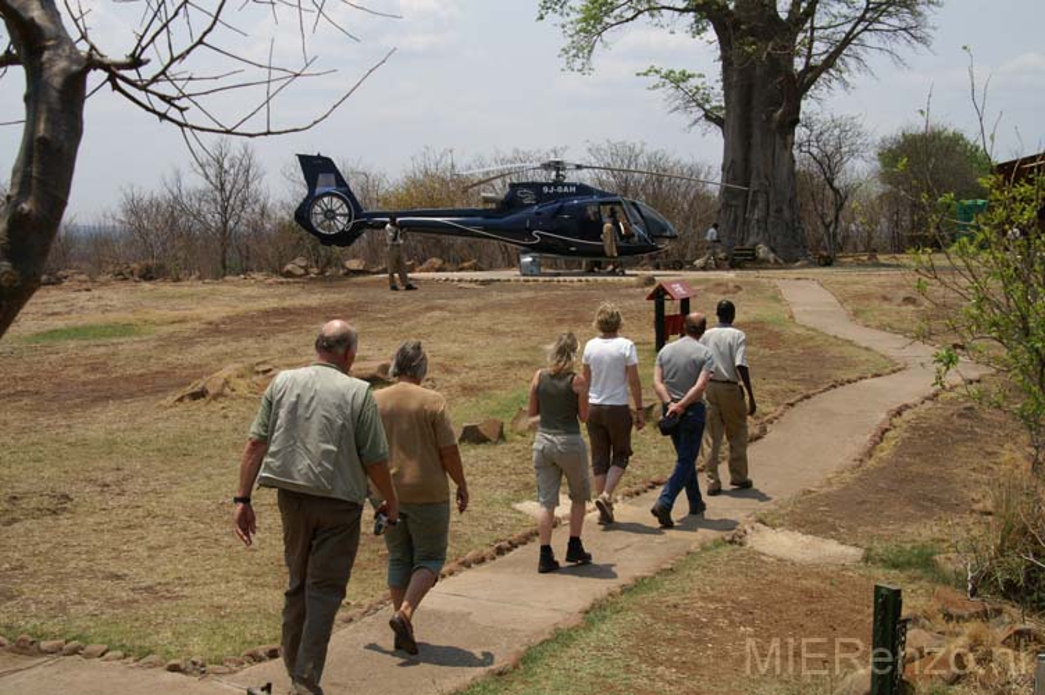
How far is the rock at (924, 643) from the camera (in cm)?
623.4
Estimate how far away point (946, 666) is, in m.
5.988
